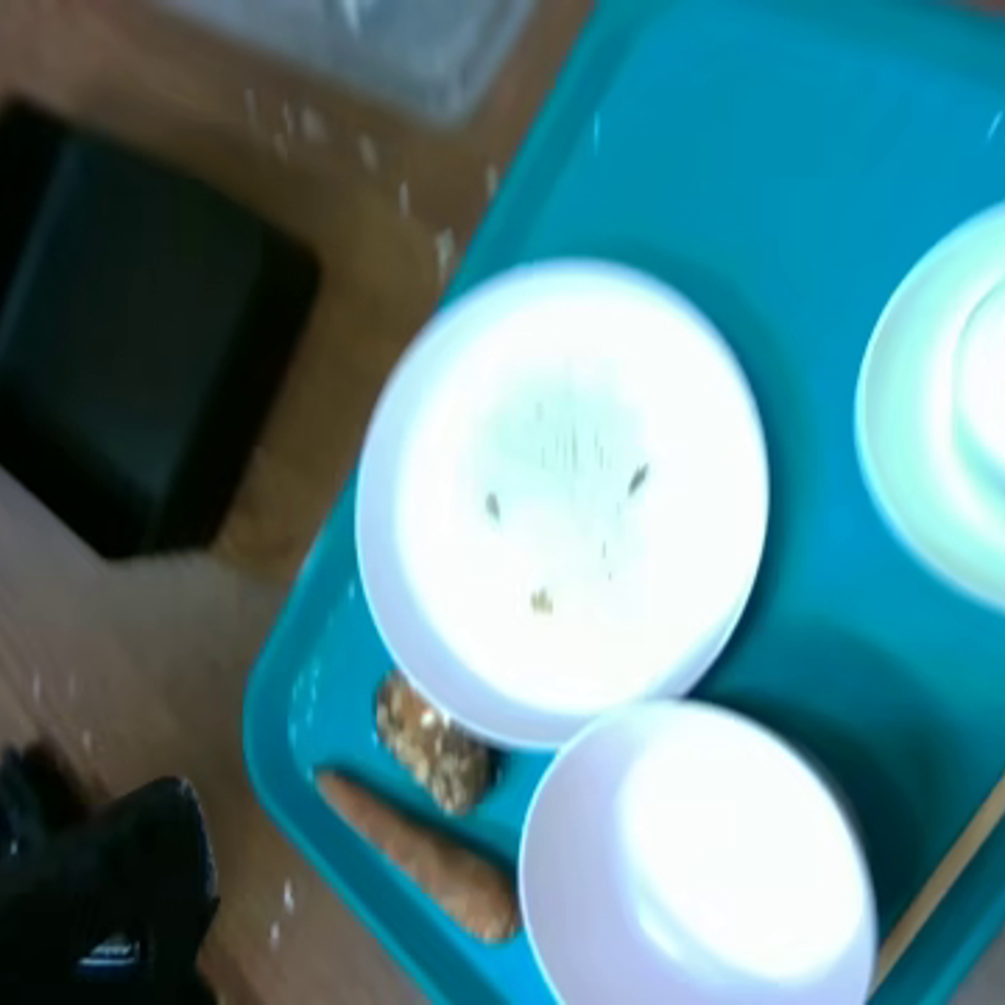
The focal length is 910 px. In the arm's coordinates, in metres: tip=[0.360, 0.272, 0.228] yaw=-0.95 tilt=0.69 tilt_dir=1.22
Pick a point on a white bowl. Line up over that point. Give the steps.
White bowl: pixel (562, 503)
Where the gripper would land: (930, 687)
Error right in the picture ~ -0.136 m
Error up in the picture ~ 0.066 m
Picture right, in the arm's axes = (cos(yaw), sin(yaw)) = (cos(-0.95), sin(-0.95)) = (0.582, -0.813)
Picture up, in the arm's axes = (-sin(yaw), cos(yaw)) = (0.813, 0.582)
Move = error right * picture right + error up * picture up = -0.136 * (0.582, -0.813) + 0.066 * (0.813, 0.582) = (-0.025, 0.149) m
New position = tip + move = (0.360, 0.272) + (-0.025, 0.149) = (0.335, 0.421) m
Length of the move = sqrt((-0.025)**2 + 0.149**2) = 0.151 m
Already lined up (within 0.02 m)? 0.151 >= 0.02, so no
